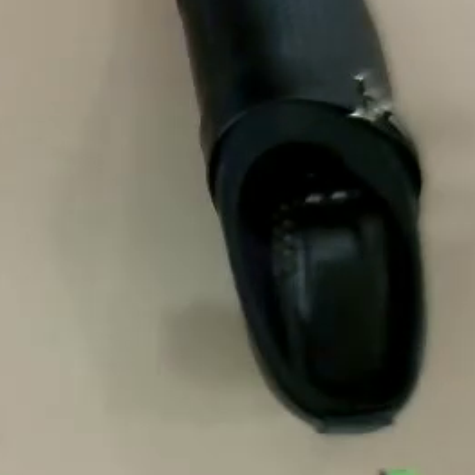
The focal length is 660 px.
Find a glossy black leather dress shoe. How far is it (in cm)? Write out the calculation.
Position in the image: (311, 163)
Edge pixels: (209, 163), (392, 114)
Apparent size = sqrt((392 - 209)^2 + (163 - 114)^2) = 189 px
Physical size ≈ 7.0 cm
Distance from the camera = focal length * physical size / apparent size = 660 * 7.0 / 189 = 24.4 cm
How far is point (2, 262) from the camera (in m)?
0.34
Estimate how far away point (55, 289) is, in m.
0.33
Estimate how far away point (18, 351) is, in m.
0.34
